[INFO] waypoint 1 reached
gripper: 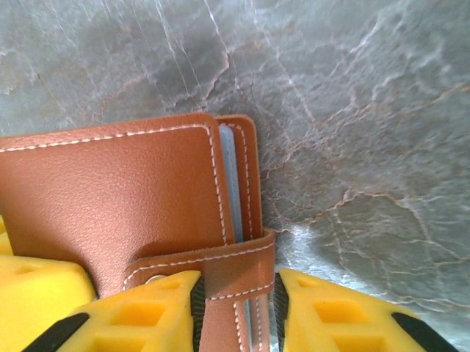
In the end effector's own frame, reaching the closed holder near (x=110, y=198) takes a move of 38 mm left, 29 mm up and 3 mm forward.
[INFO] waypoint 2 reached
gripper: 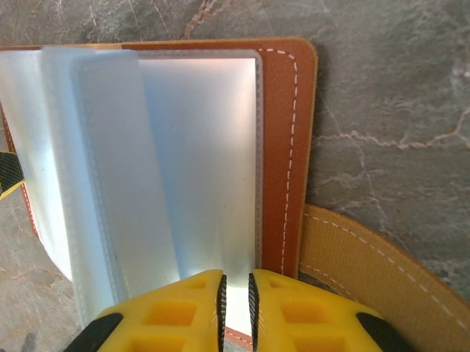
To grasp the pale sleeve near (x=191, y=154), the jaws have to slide left.
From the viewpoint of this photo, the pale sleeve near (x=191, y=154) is 89 mm away.
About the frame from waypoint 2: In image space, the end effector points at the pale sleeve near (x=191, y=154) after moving up.
